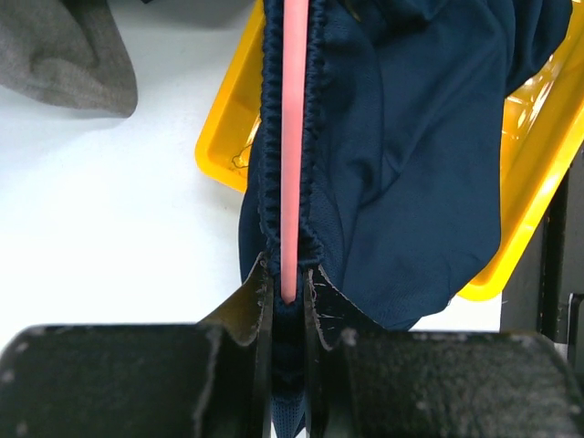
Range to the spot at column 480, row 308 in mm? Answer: 303 millimetres
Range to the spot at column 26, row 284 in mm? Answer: 390 millimetres
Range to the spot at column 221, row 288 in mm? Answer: 347 millimetres
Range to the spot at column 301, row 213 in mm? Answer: 118 millimetres
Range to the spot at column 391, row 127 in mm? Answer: 253 millimetres
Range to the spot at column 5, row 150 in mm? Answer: 390 millimetres
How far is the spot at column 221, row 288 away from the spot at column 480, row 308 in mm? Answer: 235 millimetres
